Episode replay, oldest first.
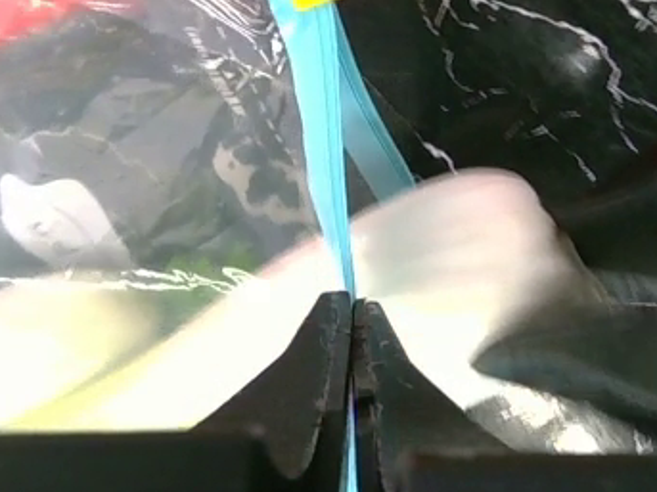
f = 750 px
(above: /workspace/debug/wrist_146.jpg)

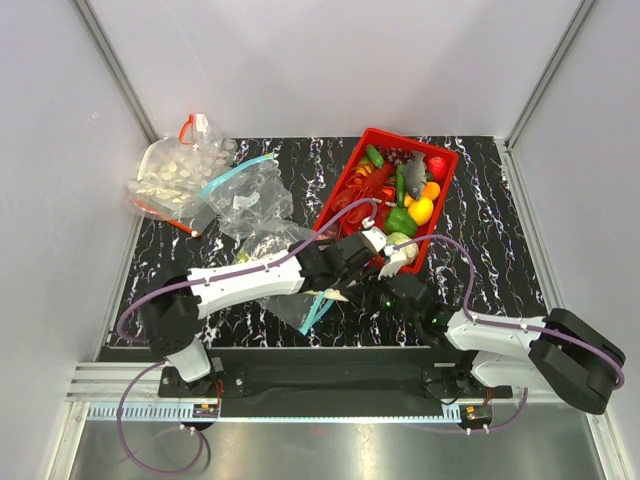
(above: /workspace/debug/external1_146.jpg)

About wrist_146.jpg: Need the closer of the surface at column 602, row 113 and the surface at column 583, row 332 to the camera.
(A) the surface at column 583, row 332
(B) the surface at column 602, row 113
A
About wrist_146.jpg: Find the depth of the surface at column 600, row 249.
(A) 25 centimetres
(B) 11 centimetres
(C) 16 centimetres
C
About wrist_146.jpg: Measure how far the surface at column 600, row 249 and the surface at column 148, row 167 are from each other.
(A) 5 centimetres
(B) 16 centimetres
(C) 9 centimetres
B
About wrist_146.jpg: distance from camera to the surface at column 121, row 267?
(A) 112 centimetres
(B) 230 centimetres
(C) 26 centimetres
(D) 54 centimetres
C
